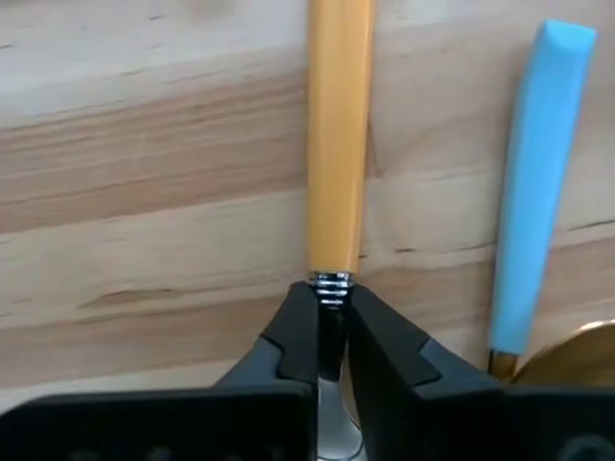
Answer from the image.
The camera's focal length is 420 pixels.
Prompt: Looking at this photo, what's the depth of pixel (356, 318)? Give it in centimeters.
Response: around 8.7 cm

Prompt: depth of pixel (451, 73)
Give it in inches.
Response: around 4.7 in

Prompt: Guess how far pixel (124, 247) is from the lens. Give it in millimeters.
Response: around 117 mm

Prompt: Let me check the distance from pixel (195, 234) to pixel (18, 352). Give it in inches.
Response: around 2.4 in

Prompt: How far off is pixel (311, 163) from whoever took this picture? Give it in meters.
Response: around 0.106 m

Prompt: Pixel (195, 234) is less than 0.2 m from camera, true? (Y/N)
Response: Y

